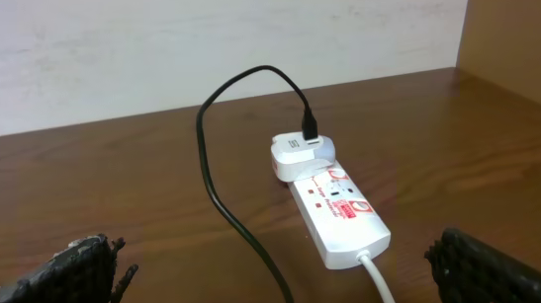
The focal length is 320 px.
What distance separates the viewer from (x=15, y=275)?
0.306 metres

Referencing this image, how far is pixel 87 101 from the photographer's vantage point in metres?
0.568

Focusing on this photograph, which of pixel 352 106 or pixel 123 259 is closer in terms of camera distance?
pixel 123 259

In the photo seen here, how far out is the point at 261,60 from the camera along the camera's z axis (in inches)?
23.82

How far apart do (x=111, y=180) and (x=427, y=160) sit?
0.418 m

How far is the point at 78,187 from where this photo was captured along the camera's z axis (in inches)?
16.50

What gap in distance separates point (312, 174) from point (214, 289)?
0.511 ft

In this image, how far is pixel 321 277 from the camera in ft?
0.919

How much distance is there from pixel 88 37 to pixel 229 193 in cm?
37.1

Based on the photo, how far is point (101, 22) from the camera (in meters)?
0.510

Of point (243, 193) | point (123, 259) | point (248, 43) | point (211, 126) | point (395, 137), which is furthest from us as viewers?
point (248, 43)

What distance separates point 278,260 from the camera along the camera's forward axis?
0.298 metres

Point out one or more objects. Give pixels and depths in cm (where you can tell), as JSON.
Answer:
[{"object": "white cord", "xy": [386, 291]}, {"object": "wooden panel", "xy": [532, 30], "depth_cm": 51.9}, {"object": "charger cable", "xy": [215, 196]}, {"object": "socket", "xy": [339, 212], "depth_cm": 31.0}]

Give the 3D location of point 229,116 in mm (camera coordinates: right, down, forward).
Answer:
(-70, -60, 557)

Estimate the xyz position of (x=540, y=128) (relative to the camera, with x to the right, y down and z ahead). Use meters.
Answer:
(0.392, -0.033, 0.465)

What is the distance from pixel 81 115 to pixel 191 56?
0.230m

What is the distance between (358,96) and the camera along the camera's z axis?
1.973 ft
